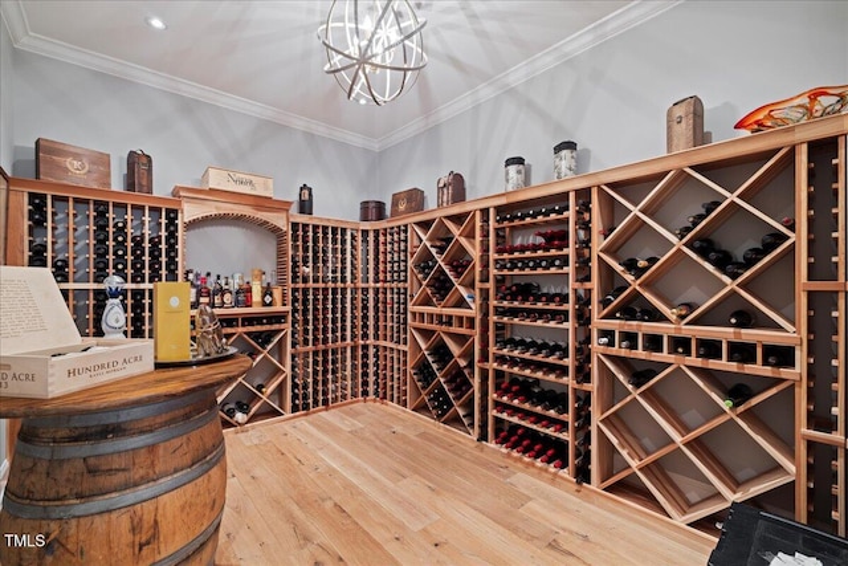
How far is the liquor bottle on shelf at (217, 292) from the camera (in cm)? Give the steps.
Endpoints: (217, 273), (217, 307)
Physical span: about 30.1 cm
Span in the image = 307 - 273 = 34 px
Focal length: about 360 px
Distance from the camera = focal length * physical span / span in the image = 360 * 30.1 / 34 = 318.7 cm
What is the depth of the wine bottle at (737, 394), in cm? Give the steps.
Endpoints: (725, 404), (750, 386)
Physical span: about 15.0 cm
Span in the image = sqrt((750 - 725)^2 + (404 - 386)^2) = 31 px
Distance from the camera = focal length * physical span / span in the image = 360 * 15.0 / 31 = 174.2 cm
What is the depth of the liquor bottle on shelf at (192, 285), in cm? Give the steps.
Endpoints: (187, 269), (194, 308)
Physical span: about 34.3 cm
Span in the image = sqrt((194 - 187)^2 + (308 - 269)^2) = 40 px
Distance from the camera = focal length * physical span / span in the image = 360 * 34.3 / 40 = 308.7 cm
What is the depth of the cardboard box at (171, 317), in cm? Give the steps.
Endpoints: (171, 281), (172, 362)
Physical span: about 28.3 cm
Span in the image = sqrt((172 - 171)^2 + (362 - 281)^2) = 81 px
Distance from the camera = focal length * physical span / span in the image = 360 * 28.3 / 81 = 125.8 cm
